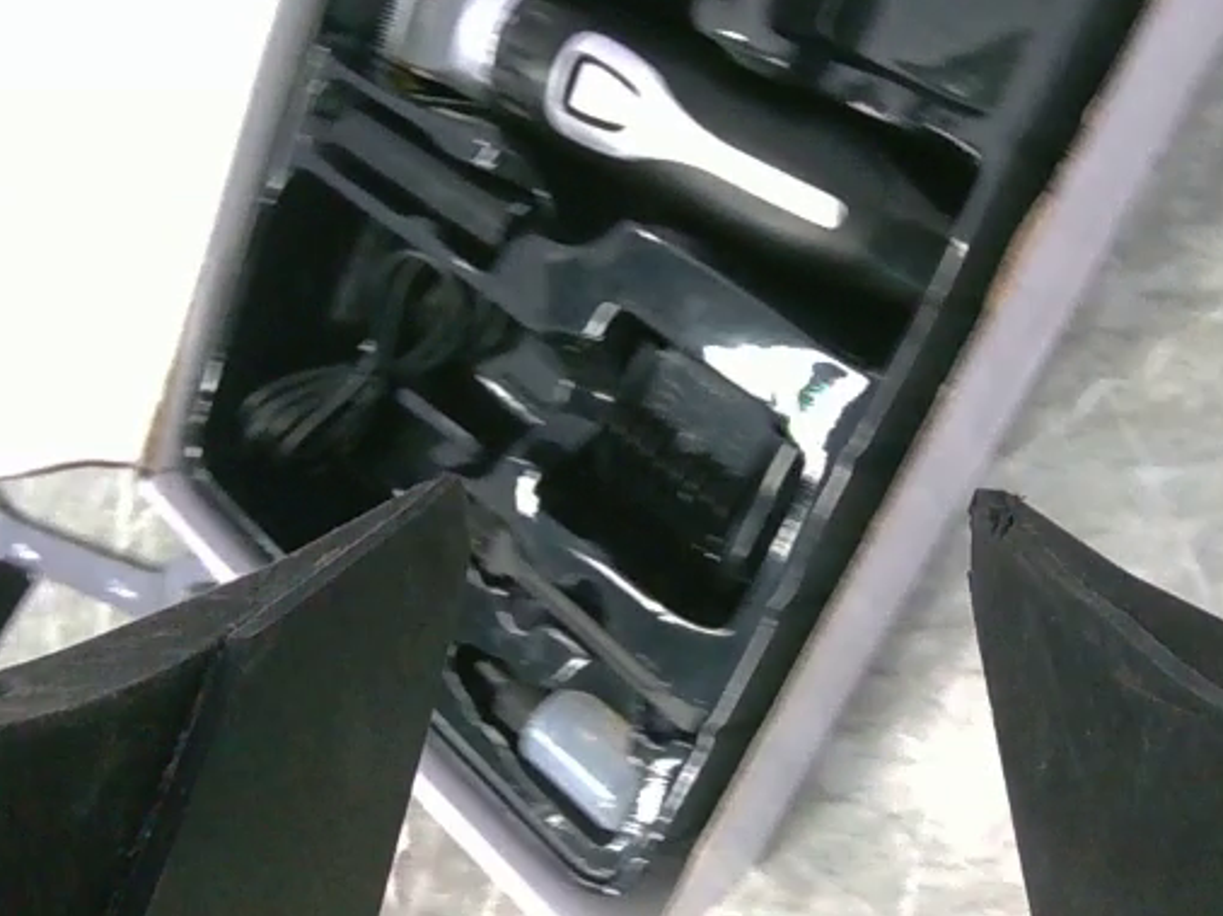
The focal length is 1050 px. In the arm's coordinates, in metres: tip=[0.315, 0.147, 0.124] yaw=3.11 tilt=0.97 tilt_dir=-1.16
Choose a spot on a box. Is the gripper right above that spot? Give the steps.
Box: at (187, 83)
Going straight down, the gripper lands at: (895, 463)
Offset right in the image ≈ -0.214 m
Offset up in the image ≈ 0.098 m
Image right, in the arm's axes = (cos(yaw), sin(yaw)) = (cos(3.11), sin(3.11)) = (-1.000, 0.032)
Image up, in the arm's axes = (-sin(yaw), cos(yaw)) = (-0.032, -1.000)
Move = offset right × image right + offset up × image up = -0.214 × (-1.000, 0.032) + 0.098 × (-0.032, -1.000) = (0.211, -0.105) m
Target = tip + move = (0.315, 0.147) + (0.211, -0.105) = (0.526, 0.042) m
Length of the move = √(0.211² + (-0.105)²) = 0.236 m
Lined up (within 0.02 m)? 0.236 ≥ 0.02, so no
